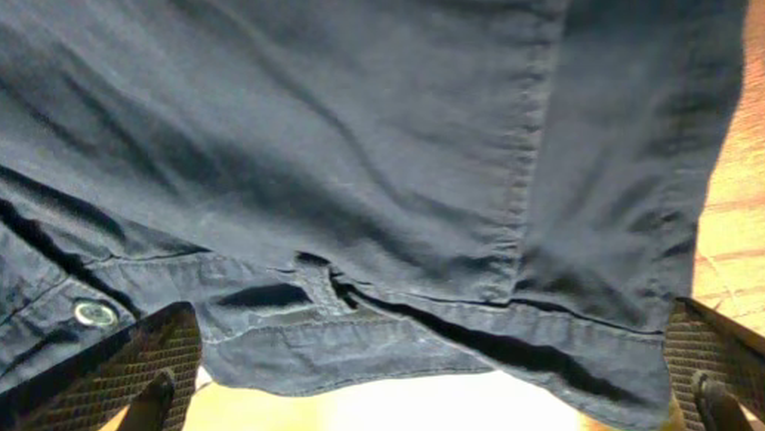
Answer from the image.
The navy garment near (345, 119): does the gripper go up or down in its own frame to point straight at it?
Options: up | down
up
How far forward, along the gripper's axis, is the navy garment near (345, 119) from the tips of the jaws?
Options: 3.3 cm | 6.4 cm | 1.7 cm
6.4 cm
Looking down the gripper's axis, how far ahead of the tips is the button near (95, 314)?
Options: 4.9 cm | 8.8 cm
8.8 cm
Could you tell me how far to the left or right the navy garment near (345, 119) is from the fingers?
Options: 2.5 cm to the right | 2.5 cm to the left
2.5 cm to the left
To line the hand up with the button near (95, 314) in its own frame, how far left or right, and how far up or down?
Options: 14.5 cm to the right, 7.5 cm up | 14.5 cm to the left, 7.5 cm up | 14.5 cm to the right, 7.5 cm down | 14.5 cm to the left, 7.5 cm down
14.5 cm to the left, 7.5 cm down
